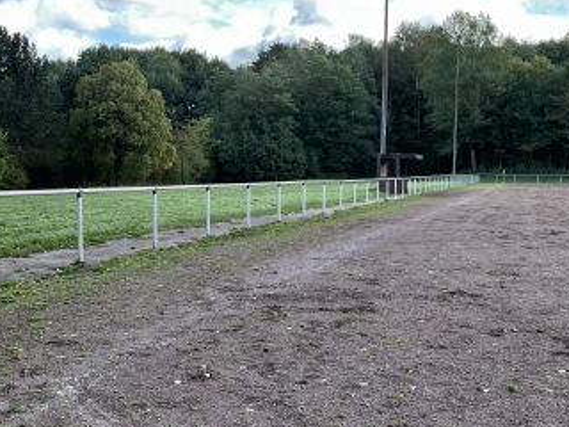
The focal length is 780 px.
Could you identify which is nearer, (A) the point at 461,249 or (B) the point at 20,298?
(B) the point at 20,298

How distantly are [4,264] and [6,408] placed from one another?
718 cm

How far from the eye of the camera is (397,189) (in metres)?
36.6

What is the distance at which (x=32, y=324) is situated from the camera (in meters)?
7.01

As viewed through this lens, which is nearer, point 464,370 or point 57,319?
point 464,370

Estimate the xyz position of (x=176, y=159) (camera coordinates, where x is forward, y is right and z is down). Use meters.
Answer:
(78.11, -10.94, -5.50)

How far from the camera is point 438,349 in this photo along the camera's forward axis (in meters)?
6.30

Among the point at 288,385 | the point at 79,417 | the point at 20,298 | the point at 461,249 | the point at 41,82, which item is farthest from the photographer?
the point at 41,82

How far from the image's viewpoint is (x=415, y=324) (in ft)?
23.9

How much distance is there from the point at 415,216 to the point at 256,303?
15463 mm

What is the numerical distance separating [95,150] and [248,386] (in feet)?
221

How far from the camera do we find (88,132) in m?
69.9

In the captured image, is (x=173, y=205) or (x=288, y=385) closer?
(x=288, y=385)

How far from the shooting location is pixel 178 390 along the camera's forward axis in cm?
499

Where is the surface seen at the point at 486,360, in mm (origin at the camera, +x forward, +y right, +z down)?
(5983, 1496, 1094)

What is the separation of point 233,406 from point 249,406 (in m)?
0.10

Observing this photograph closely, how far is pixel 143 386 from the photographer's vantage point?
5055 millimetres

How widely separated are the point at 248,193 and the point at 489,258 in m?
7.65

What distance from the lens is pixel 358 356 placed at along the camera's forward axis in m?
6.01

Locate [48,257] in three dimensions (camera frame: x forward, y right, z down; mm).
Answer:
(12158, -3765, 700)

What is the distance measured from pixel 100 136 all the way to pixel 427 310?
64.1 metres

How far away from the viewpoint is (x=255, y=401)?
4801 mm

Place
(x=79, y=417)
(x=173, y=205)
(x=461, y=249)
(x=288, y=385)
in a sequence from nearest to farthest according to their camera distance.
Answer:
(x=79, y=417), (x=288, y=385), (x=461, y=249), (x=173, y=205)
